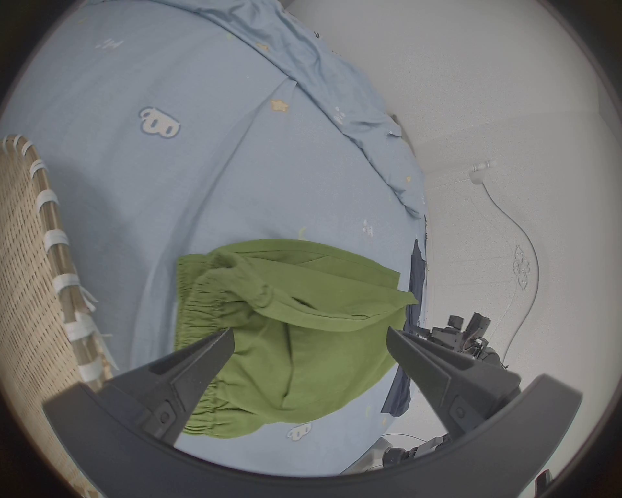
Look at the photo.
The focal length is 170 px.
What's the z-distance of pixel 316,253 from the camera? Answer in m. Roughly 0.231 m from the viewpoint.
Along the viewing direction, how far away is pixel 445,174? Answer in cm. Close to 93.7 cm.
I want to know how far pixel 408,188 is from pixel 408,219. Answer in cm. Around 15.7 cm, point to point.
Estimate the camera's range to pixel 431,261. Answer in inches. 34.6 in or so.
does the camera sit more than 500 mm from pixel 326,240 no
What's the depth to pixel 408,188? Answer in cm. Its depth is about 56.8 cm.
